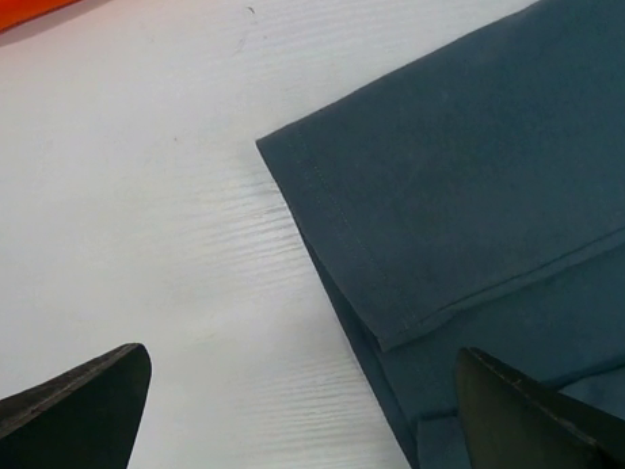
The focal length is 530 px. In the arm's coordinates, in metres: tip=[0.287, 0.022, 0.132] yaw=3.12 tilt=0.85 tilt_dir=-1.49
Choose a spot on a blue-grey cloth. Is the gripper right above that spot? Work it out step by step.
Blue-grey cloth: pixel (534, 198)
Where the gripper would land: (338, 320)
Error right in the picture ≈ 0.091 m
Error up in the picture ≈ 0.058 m
Picture right, in the arm's axes = (cos(yaw), sin(yaw)) = (cos(3.12), sin(3.12)) = (-1.000, 0.022)
Picture up, in the arm's axes = (-sin(yaw), cos(yaw)) = (-0.022, -1.000)
Move = error right × picture right + error up × picture up = 0.091 × (-1.000, 0.022) + 0.058 × (-0.022, -1.000) = (-0.092, -0.056) m
Goal = tip + move = (0.287, 0.022) + (-0.092, -0.056) = (0.195, -0.034) m
Distance to move = √((-0.092)² + (-0.056)²) = 0.108 m
Lined up (within 0.02 m)? 0.108 ≥ 0.02, so no
